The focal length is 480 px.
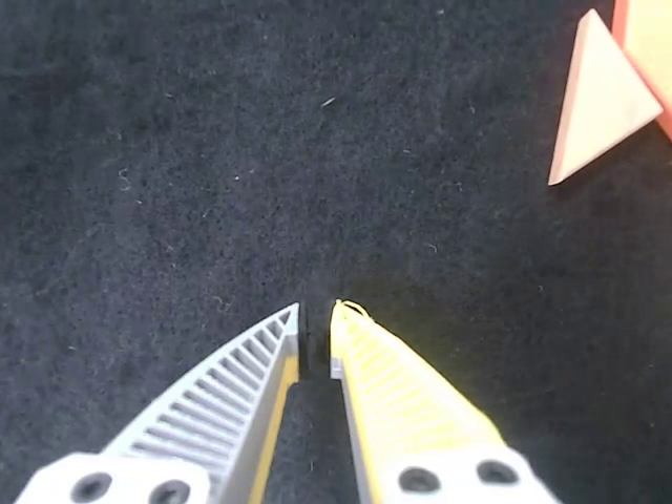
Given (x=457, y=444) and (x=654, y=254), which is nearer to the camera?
(x=457, y=444)

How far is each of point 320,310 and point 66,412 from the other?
0.079m

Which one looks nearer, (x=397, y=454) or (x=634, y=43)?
(x=397, y=454)

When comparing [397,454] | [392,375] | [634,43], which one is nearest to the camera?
[397,454]

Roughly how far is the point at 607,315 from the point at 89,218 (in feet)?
0.493

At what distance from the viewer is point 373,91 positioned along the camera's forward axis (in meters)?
0.138

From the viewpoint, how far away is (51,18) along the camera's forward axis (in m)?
0.141

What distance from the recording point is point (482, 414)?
0.135m

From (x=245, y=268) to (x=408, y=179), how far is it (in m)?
0.054

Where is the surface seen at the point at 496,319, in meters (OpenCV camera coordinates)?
(0.049, 0.021, 0.136)

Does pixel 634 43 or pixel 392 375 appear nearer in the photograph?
pixel 392 375

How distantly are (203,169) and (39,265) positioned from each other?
0.055m

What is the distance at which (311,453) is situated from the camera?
0.445ft

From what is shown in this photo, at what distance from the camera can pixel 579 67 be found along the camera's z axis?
0.132 m

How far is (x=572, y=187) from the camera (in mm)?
136

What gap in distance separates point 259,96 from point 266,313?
2.47 inches

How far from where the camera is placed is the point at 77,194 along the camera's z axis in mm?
139

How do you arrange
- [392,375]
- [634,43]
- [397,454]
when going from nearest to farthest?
[397,454], [392,375], [634,43]

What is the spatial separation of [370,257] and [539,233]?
4.8 cm

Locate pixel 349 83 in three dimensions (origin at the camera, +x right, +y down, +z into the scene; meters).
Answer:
(0.007, -0.047, 0.138)

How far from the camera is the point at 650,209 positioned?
0.443 ft

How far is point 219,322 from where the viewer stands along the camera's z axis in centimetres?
13.7

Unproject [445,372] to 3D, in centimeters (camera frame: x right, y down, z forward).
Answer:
(3.4, 3.6, 13.6)
